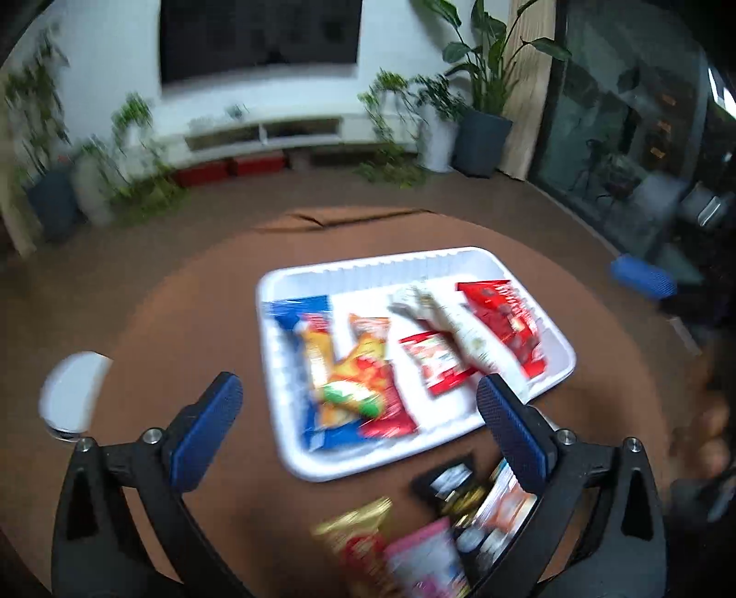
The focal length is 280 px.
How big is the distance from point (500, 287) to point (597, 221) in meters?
2.72

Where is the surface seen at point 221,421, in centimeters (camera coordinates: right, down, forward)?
(-4.6, 4.3, 8.2)

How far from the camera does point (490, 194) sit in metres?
1.92

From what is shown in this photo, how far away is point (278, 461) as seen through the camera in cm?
19.9

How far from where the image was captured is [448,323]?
9.69 inches

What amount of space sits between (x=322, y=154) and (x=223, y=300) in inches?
72.63

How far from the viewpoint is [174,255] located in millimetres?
1123

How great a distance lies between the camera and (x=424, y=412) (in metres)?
0.23

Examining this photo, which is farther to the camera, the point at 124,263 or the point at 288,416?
the point at 124,263

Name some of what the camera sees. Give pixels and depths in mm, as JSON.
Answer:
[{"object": "white tray", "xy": [368, 274], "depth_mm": 317}, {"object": "red packet", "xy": [506, 313], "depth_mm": 255}, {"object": "long white packet", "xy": [465, 331], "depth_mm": 224}, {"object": "orange-yellow packet", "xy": [354, 373], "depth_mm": 211}]

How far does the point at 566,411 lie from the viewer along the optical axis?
231 millimetres

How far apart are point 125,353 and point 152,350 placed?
0.04m

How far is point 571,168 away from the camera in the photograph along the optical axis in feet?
6.91

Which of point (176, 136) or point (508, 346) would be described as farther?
point (176, 136)

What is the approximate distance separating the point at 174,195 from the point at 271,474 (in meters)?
1.86

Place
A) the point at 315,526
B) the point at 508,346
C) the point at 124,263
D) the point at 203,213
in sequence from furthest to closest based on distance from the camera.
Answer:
the point at 203,213 → the point at 124,263 → the point at 508,346 → the point at 315,526

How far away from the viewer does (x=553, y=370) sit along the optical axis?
24.4 centimetres

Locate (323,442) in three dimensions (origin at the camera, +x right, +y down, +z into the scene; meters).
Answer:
(-0.025, 0.106, 0.186)
